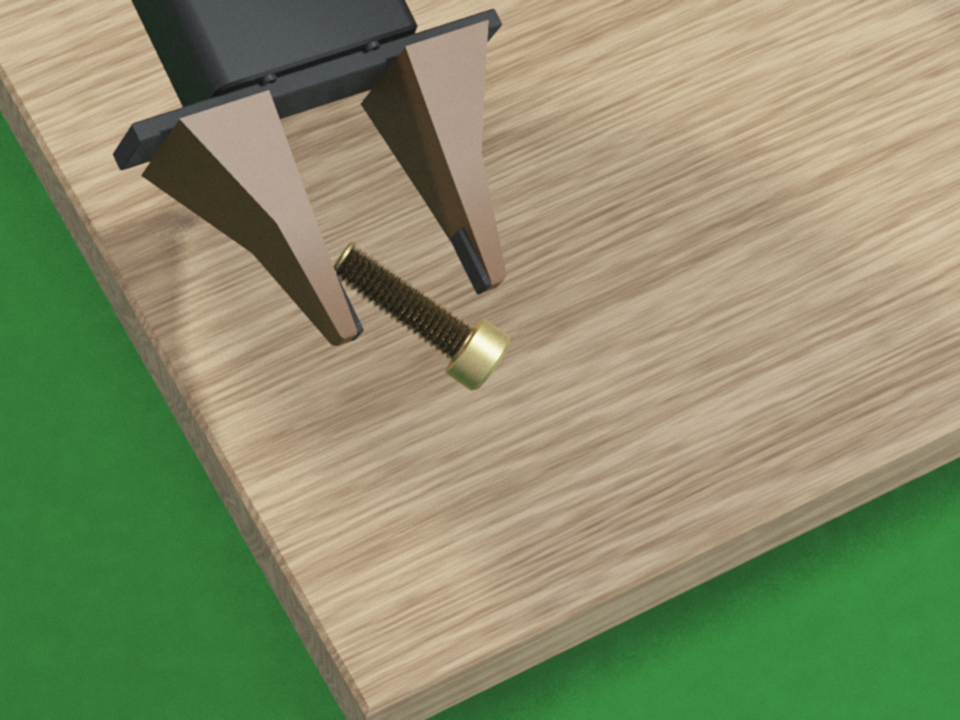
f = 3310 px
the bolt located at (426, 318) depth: 91.7 centimetres.
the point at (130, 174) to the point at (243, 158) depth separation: 18.5 centimetres.
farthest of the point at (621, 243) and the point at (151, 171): The point at (621, 243).
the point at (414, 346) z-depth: 106.0 centimetres.
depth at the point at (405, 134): 94.2 centimetres.
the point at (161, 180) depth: 92.0 centimetres.
